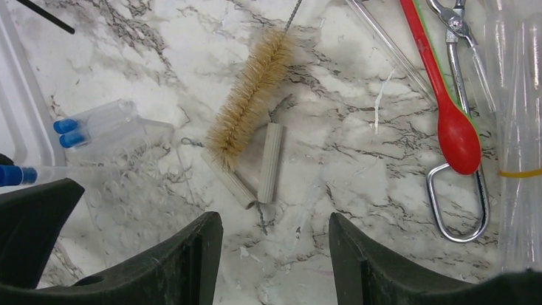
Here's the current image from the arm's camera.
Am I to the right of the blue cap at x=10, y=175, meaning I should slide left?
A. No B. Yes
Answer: B. Yes
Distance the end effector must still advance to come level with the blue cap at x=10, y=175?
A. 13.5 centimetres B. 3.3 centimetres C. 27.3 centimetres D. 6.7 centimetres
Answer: B. 3.3 centimetres
